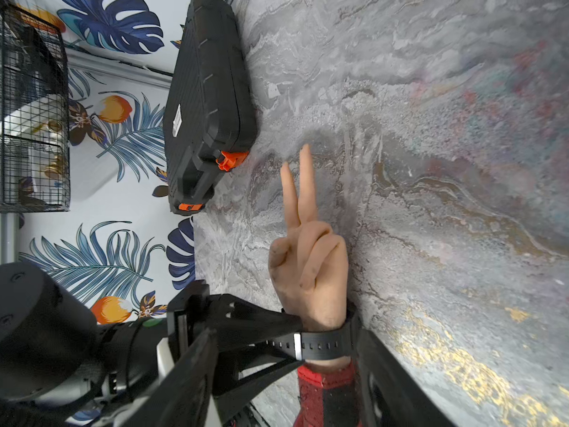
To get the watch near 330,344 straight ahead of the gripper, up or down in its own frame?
down

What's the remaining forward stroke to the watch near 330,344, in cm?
7 cm

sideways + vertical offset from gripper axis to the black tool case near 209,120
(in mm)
118 mm left, 40 mm up

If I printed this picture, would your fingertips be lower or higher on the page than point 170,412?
higher

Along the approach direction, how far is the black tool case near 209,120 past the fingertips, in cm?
30 cm

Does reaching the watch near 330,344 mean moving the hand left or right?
right

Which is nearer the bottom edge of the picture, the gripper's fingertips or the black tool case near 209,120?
the gripper's fingertips

